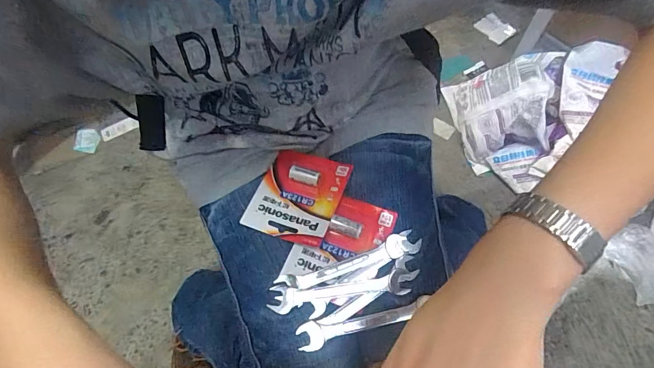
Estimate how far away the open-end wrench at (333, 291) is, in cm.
39.6
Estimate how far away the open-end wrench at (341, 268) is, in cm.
40.8
